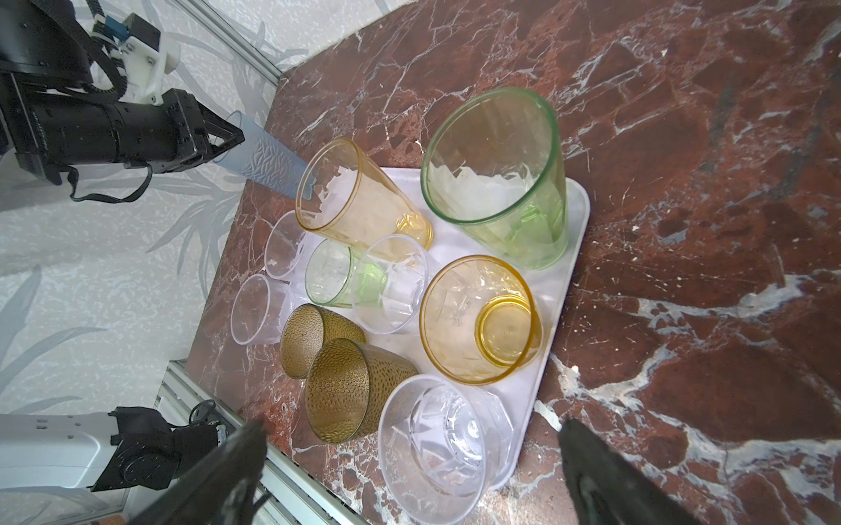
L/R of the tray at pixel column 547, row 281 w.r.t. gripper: right
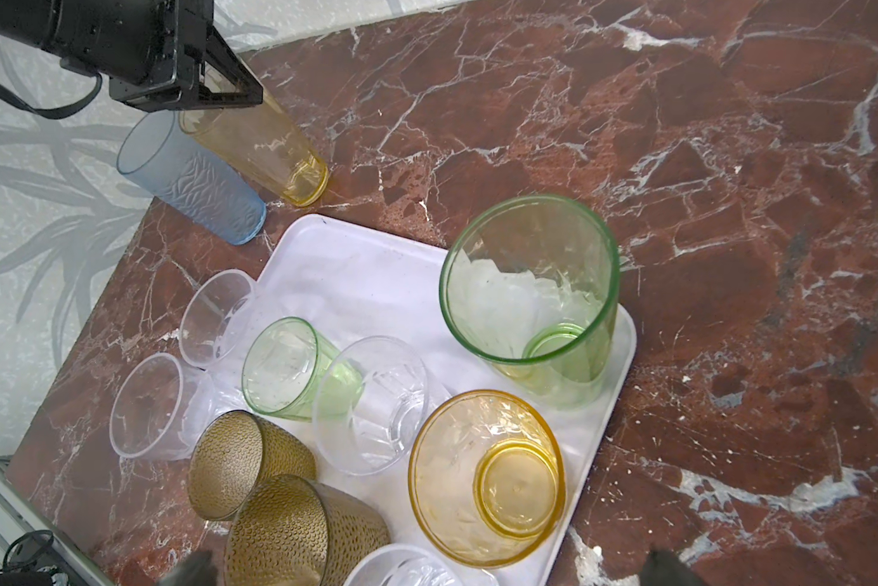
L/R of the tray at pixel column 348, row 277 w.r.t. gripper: left
